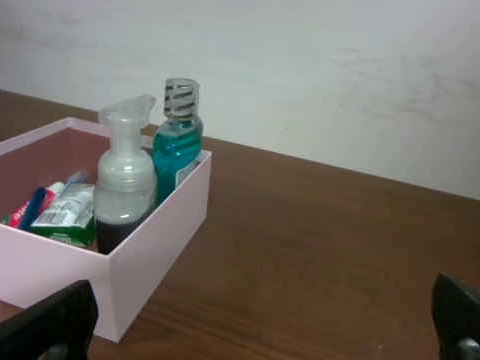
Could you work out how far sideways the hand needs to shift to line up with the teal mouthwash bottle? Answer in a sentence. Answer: The left/right displacement of the teal mouthwash bottle relative to the tool tip is 69mm to the left.
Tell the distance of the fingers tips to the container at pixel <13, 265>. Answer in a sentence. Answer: From the fingertips, the distance to the container at pixel <13, 265> comes to 230mm.
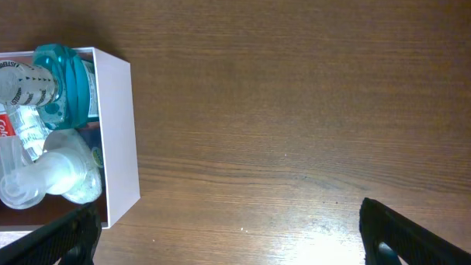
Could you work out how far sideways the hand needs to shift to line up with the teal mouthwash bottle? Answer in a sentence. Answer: The left/right displacement of the teal mouthwash bottle relative to the tool tip is 137mm to the left.
